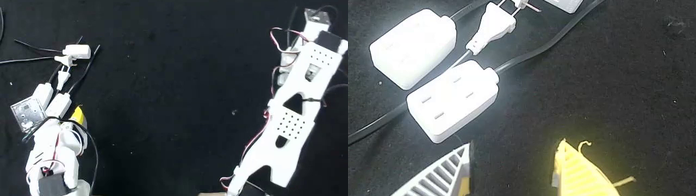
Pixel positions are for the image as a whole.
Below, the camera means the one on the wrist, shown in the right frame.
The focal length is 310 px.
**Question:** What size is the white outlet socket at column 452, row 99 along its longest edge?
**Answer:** It measures roughly 0.06 meters.

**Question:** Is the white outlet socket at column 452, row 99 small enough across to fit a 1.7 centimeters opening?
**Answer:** nope

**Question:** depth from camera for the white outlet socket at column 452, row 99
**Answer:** 0.17 meters or so.

